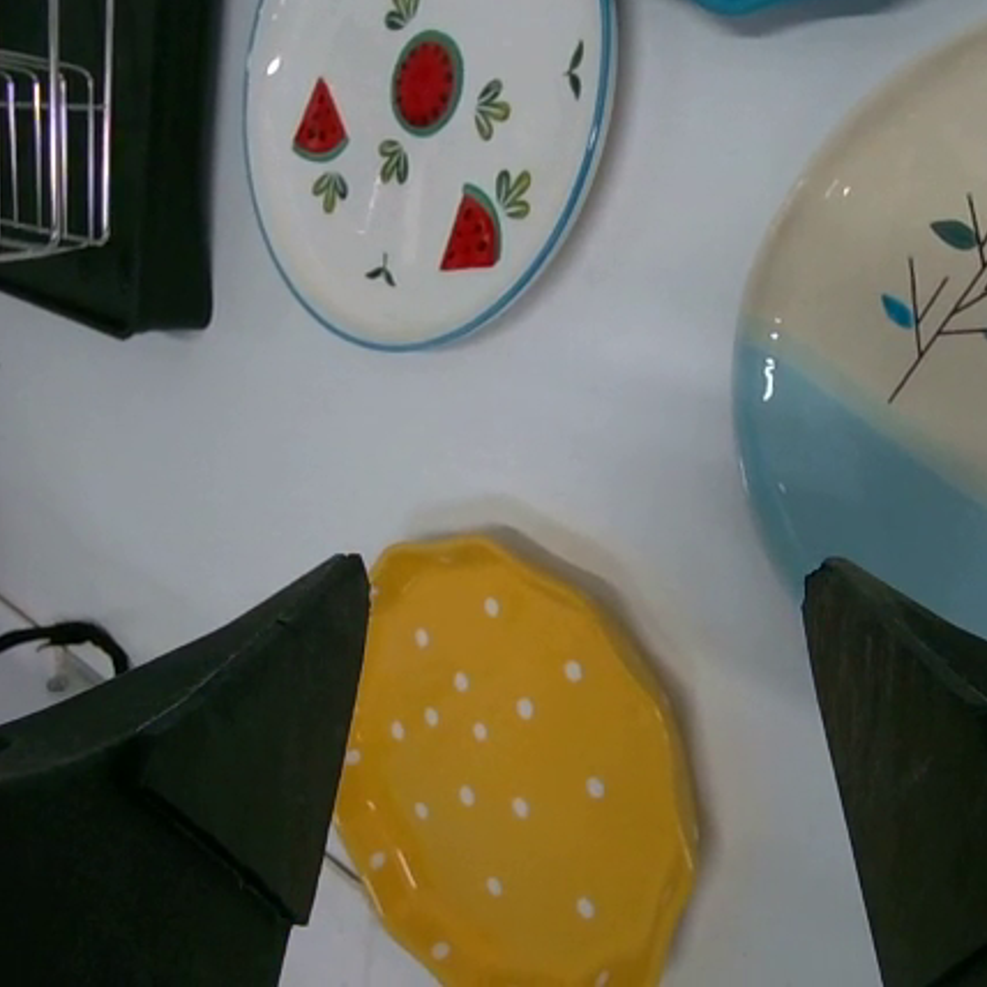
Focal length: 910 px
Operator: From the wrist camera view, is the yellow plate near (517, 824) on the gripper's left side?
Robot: yep
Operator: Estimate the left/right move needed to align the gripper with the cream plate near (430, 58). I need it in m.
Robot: left 0.064 m
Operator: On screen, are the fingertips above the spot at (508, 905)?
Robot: yep
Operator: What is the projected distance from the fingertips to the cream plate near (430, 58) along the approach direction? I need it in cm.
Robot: 27.2 cm
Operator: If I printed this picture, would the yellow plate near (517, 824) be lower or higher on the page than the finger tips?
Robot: lower
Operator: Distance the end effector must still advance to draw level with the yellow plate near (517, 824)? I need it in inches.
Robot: 1.7 in
